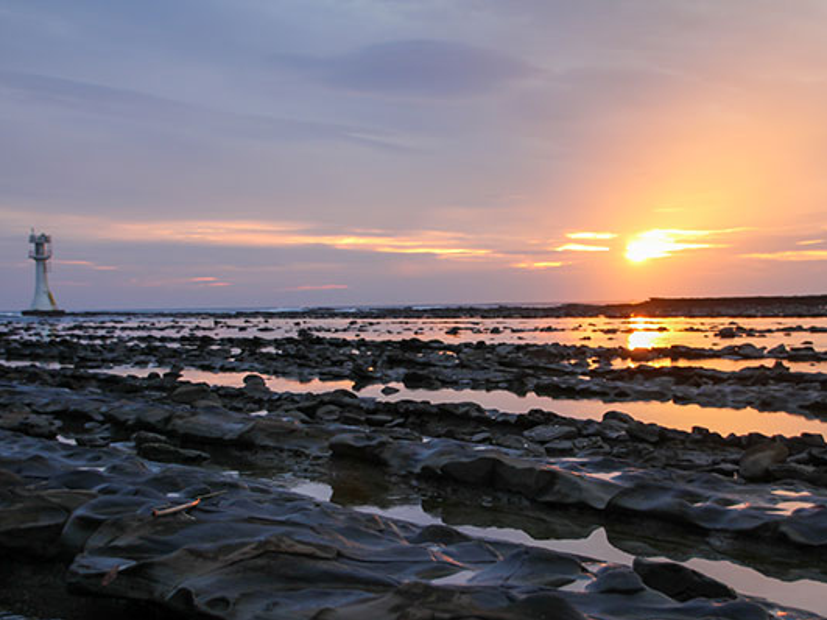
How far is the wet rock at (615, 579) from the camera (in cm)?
395.3
